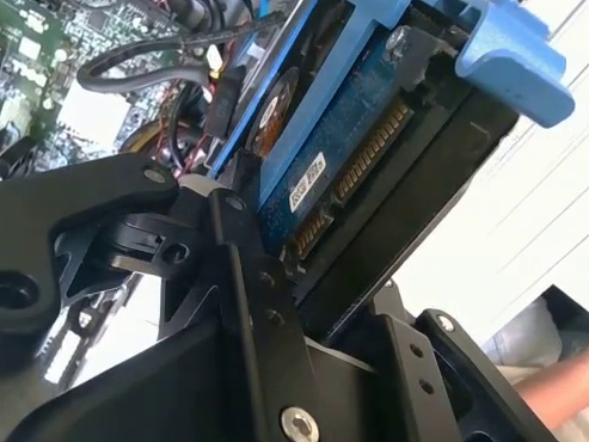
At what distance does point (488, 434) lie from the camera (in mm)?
100

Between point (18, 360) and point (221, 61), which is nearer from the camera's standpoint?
point (18, 360)

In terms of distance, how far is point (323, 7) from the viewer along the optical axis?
0.156 metres

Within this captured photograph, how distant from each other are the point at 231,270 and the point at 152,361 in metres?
0.024

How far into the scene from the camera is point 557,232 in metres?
0.446

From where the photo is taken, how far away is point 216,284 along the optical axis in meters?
0.093

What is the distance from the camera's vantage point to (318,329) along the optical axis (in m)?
0.114

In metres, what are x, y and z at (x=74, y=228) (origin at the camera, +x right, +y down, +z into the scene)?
(-0.040, 0.001, 0.085)

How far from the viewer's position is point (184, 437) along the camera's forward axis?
0.064 meters

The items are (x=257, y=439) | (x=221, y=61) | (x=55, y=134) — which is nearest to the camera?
(x=257, y=439)

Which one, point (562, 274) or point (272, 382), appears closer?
point (272, 382)

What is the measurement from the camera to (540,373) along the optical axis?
64.6 cm

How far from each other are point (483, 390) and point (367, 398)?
31mm

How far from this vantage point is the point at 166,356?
0.241 ft

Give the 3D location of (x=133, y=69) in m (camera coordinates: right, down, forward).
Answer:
(-0.121, -0.114, 0.347)

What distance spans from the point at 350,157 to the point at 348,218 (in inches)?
0.55

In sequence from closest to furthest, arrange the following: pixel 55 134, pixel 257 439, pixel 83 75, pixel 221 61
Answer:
pixel 257 439 < pixel 83 75 < pixel 221 61 < pixel 55 134

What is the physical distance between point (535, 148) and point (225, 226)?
367 millimetres

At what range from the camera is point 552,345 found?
767 mm

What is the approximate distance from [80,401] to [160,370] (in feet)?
0.043

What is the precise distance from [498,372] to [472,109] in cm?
6.0

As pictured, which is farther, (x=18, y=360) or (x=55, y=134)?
(x=55, y=134)

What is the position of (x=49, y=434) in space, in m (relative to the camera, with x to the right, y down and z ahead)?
(-0.029, 0.025, 0.055)
